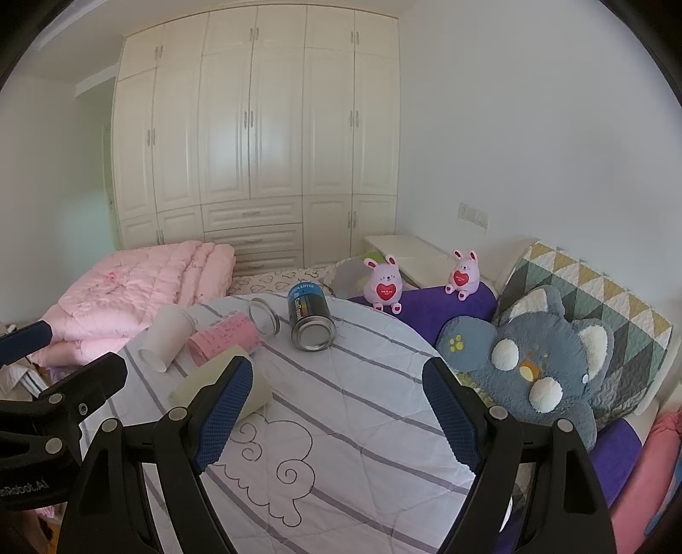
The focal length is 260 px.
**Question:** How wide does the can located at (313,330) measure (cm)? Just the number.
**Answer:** 5.9

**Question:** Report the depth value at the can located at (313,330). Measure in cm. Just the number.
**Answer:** 36.0

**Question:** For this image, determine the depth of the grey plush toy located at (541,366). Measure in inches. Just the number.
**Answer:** 19.8

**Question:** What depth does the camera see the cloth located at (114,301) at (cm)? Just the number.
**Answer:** 76.0

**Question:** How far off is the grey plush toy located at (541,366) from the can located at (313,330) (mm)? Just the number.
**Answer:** 592

